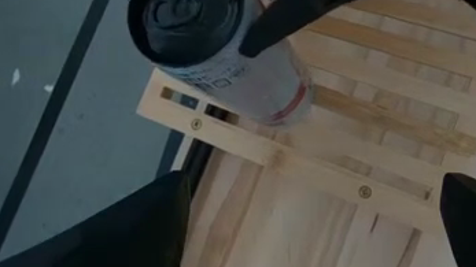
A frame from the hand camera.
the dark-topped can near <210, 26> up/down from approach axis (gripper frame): Up by 2.9 cm.
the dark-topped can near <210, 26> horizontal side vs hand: Left.
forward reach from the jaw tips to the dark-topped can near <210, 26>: 9.2 cm.
